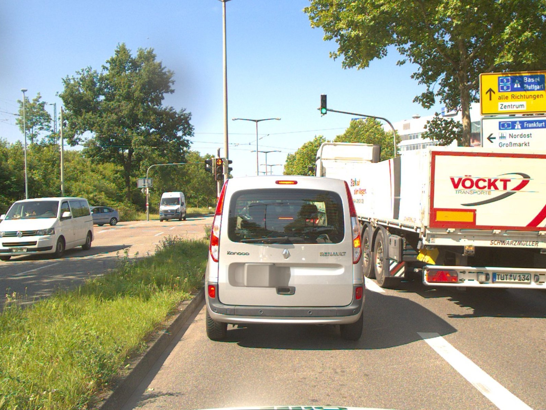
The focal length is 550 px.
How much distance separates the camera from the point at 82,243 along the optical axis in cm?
1954

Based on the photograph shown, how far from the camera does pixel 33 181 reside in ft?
152

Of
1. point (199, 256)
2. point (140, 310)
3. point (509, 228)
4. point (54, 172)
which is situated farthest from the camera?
point (54, 172)

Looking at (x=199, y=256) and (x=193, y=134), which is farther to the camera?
(x=193, y=134)

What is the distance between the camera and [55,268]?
46.3 feet

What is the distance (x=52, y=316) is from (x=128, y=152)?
70041 mm

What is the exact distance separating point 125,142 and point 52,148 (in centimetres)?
908

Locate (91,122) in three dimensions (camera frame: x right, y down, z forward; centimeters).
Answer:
(-2214, -963, 6727)

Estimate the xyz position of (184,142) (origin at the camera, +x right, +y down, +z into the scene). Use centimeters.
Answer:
(-1209, -811, 7514)

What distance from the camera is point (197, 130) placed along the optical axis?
75.8 m

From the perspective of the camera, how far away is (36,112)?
55.6 metres

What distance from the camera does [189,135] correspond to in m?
75.3

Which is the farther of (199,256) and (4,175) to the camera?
(4,175)

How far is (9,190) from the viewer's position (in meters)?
44.9

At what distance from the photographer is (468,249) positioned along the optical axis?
925 cm

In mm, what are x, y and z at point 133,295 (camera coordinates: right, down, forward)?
(-1861, 1146, 7356)

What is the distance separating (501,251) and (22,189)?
4365 centimetres

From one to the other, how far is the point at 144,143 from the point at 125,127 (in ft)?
20.6

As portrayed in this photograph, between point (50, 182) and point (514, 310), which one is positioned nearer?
point (514, 310)

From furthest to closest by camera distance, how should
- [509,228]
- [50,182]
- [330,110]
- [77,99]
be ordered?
1. [77,99]
2. [50,182]
3. [330,110]
4. [509,228]

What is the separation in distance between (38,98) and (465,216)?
56.0 m

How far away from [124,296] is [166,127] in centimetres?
6849

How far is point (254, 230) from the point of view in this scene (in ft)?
20.0
